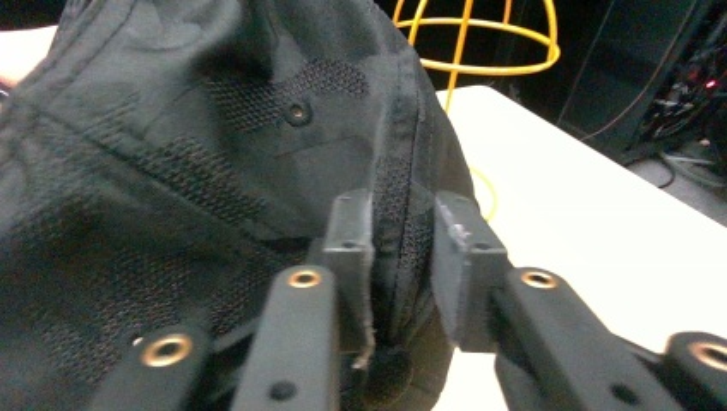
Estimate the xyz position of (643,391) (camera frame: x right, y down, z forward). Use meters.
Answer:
(0.036, 0.024, 0.047)

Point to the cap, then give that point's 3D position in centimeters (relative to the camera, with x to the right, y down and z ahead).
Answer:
(307, 153), at (-1.5, -1.4, 10.1)

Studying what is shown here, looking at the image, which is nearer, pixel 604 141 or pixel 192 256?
pixel 192 256

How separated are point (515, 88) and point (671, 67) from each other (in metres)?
0.505

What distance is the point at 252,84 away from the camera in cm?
9.4

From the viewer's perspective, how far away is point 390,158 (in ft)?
0.314

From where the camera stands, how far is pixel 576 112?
154.7cm

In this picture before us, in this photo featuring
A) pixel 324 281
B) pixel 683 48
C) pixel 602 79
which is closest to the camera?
pixel 324 281

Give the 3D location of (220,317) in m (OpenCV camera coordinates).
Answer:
(-0.037, 0.030, 0.098)

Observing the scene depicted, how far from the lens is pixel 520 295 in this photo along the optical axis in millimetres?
66

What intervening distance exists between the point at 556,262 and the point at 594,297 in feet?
0.150

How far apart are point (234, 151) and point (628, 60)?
5.434 feet

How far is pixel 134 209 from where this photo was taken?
85mm

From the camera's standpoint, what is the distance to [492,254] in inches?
2.93

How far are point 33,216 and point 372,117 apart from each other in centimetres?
9.1

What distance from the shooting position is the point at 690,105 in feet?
5.051

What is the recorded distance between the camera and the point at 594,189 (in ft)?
1.568

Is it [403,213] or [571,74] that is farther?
[571,74]
